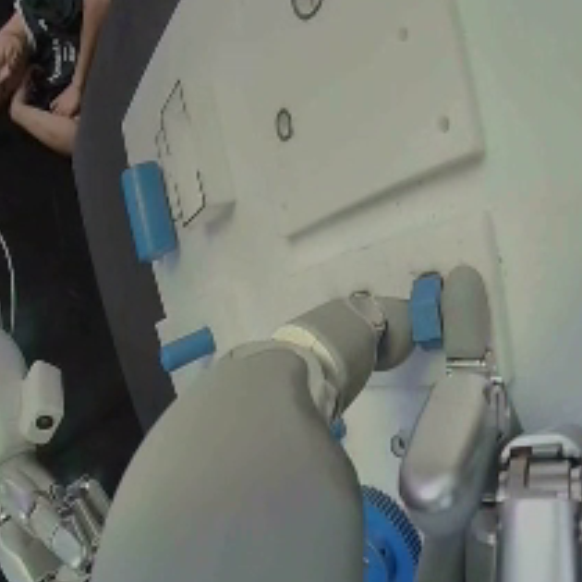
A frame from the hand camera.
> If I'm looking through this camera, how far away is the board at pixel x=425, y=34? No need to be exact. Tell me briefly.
About 12 cm from the camera.
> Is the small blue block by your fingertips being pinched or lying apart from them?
Pinched between two fingertips
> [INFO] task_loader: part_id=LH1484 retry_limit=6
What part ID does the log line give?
LH1484
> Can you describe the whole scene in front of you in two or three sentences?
My grey and metallic fingers are in the foreground, over a pale work surface with white panels and several blue parts on it. Part of another robotic hand shows at the lower left. At the upper left, someone in dark clothing is beyond the edge of the table.
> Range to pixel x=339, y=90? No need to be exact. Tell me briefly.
Somewhere near 15 cm.
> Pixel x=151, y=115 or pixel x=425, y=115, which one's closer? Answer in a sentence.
I'd say pixel x=425, y=115.
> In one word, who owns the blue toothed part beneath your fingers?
Unknown
